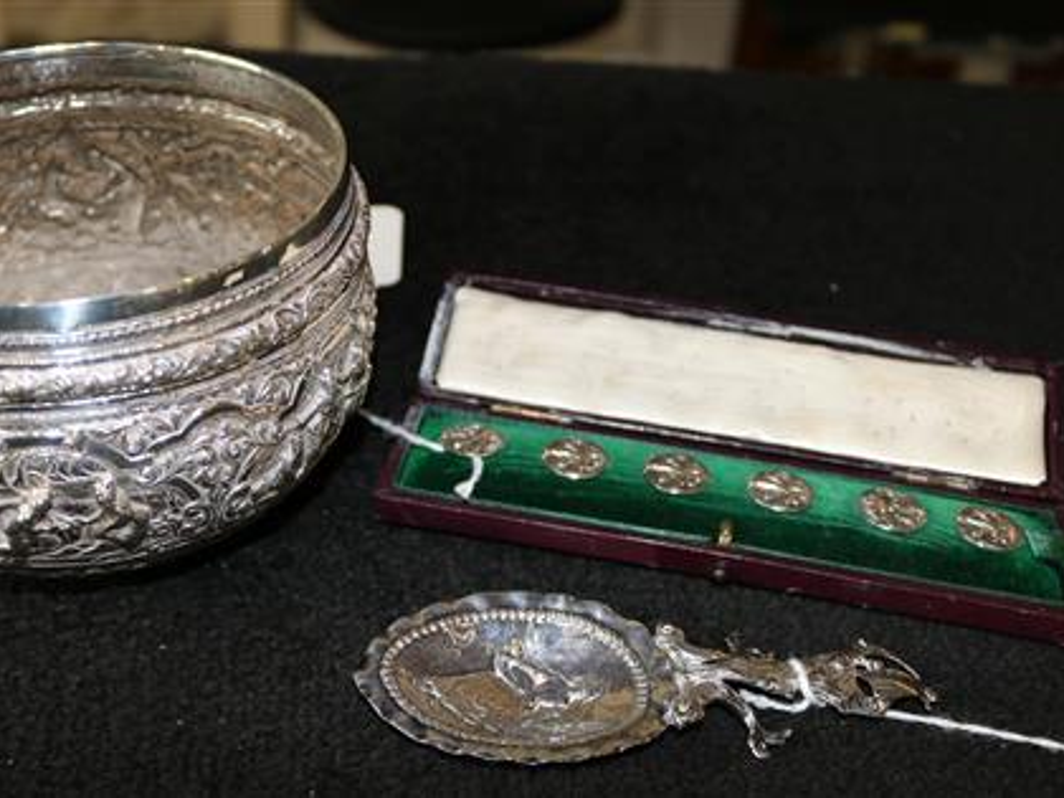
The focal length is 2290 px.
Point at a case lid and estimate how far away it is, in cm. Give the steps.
Position in the image: (751, 383)
Edges: (431, 333), (1060, 434)
Size in pixels = √((1060 - 431)² + (434 - 333)²) = 637 px
Actual size ≈ 20.0 cm
Depth = focal length × actual size / size in pixels = 2290 × 20.0 / 637 = 71.9 cm
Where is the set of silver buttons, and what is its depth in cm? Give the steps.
Position in the image: (761, 485)
Edges: (442, 434), (1019, 535)
Size in pixels = √((1019 - 442)² + (535 - 434)²) = 586 px
Actual size ≈ 17.4 cm
Depth = focal length × actual size / size in pixels = 2290 × 17.4 / 586 = 68.0 cm
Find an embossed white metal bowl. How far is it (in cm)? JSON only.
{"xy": [64, 302], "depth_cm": 56.4}
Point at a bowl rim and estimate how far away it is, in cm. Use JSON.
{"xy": [74, 305], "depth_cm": 56.3}
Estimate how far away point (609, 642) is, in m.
0.634
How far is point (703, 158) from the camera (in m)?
0.887
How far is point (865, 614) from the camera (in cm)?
66.0
